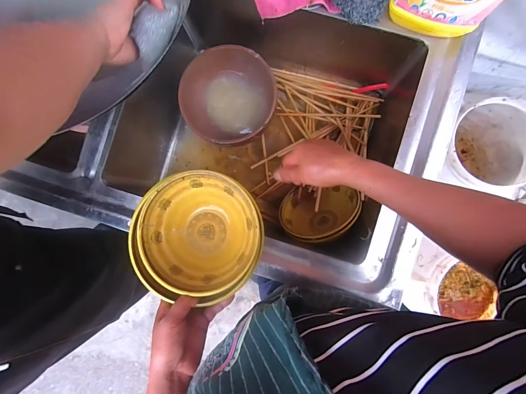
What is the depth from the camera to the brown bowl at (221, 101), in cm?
66.2
